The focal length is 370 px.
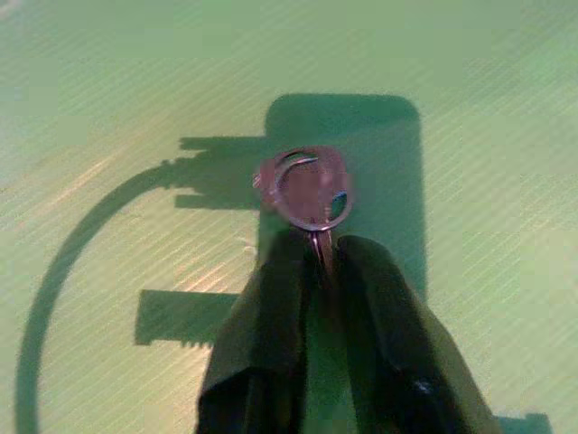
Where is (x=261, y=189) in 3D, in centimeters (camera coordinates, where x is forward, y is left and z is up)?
(10.9, 0.9, 0.8)

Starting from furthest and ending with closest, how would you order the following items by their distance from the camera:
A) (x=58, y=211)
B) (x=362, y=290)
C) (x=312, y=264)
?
(x=58, y=211), (x=312, y=264), (x=362, y=290)

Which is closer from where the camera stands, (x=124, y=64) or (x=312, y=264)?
(x=312, y=264)

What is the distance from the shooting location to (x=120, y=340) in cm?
10.5

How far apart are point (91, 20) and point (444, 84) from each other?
12.6 cm

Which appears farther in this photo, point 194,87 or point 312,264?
point 194,87

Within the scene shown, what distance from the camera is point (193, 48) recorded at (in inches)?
4.92

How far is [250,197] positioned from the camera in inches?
4.41

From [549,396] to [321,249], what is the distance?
2.96 inches

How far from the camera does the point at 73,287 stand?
0.358 ft

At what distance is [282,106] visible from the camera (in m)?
0.12

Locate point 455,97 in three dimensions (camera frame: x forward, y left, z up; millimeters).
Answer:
(120, -54, 39)

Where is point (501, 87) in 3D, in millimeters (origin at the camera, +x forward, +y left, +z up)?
(120, -70, 43)

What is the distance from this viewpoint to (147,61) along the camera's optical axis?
12.5 centimetres

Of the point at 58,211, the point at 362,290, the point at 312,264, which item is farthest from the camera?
the point at 58,211

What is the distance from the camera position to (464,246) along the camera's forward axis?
0.11 m

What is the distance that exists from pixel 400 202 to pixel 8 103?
0.447 ft

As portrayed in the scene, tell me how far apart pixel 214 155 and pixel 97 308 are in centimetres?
5.8

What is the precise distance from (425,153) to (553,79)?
0.167 ft

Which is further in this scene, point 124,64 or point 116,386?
point 124,64

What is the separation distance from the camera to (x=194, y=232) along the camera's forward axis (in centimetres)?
11.1

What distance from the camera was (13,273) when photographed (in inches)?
4.37

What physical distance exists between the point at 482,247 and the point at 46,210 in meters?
0.14
